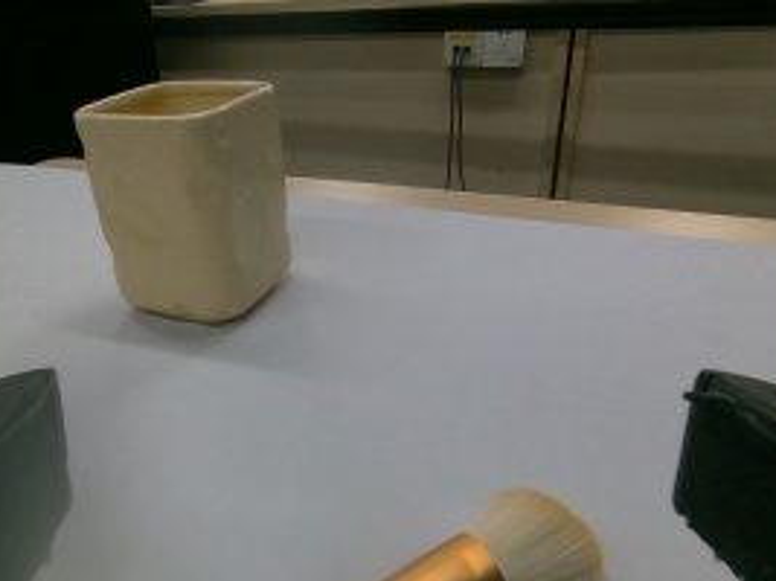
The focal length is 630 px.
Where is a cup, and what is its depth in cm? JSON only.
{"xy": [184, 152], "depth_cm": 28.0}
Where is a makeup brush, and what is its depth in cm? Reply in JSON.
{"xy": [524, 556], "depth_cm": 17.8}
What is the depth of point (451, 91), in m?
1.444
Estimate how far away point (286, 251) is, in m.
0.361
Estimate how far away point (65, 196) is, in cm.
54.7
